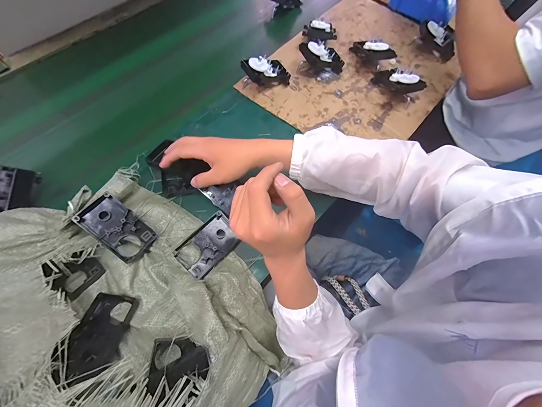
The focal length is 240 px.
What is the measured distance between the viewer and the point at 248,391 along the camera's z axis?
351mm

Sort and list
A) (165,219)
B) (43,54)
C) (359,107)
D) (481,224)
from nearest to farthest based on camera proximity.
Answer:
(481,224) < (165,219) < (359,107) < (43,54)

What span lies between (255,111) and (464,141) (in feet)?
1.994

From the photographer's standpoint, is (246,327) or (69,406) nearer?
(69,406)

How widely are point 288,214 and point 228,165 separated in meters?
0.169

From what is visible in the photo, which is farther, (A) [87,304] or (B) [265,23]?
(B) [265,23]

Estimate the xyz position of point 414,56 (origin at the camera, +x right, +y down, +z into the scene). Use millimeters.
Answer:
(367, -373, 610)

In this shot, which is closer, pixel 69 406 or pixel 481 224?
pixel 69 406

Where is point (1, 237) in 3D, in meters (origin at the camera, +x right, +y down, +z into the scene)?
(-0.359, 0.045, 0.318)

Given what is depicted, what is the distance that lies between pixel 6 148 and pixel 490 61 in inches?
39.44

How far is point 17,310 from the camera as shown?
0.294 metres

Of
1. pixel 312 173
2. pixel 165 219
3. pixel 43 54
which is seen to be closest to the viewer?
pixel 312 173

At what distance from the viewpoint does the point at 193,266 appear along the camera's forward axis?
0.382 m

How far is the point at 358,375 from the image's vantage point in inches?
9.35

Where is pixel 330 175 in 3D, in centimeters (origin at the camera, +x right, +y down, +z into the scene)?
(9.0, -4.3, 36.5)

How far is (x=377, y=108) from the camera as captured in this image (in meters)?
0.538

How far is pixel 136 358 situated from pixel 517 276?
0.470 meters

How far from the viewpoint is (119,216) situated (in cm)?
38.4

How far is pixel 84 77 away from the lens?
666 mm

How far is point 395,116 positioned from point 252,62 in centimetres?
33.6

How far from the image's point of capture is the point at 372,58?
57.1cm

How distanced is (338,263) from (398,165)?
0.259 metres

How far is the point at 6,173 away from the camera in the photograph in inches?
15.80
